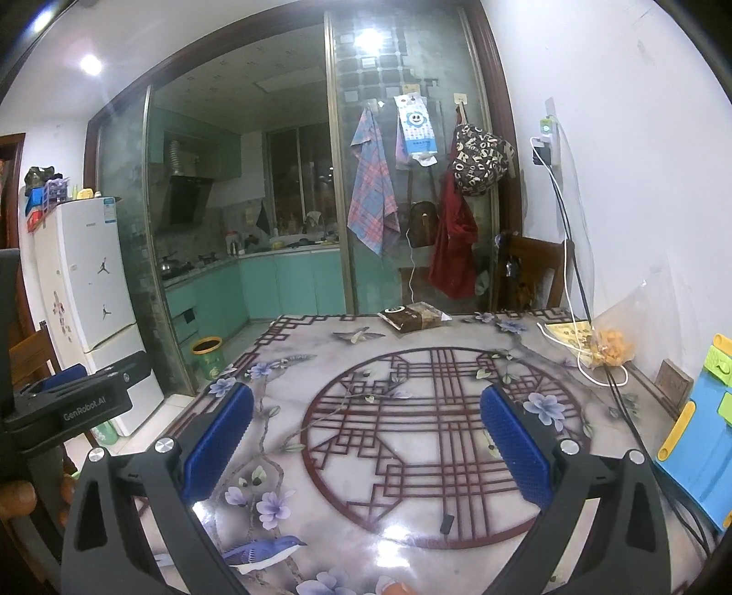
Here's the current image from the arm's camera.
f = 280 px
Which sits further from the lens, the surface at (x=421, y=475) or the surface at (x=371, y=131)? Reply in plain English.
The surface at (x=371, y=131), by depth.
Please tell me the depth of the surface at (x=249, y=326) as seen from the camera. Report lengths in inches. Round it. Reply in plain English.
The camera is 113 in from the surface at (x=249, y=326).
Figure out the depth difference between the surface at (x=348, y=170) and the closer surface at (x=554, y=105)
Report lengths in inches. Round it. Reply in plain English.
Estimated 22 in.
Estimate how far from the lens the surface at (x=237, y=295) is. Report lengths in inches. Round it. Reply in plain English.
It's 107 in away.
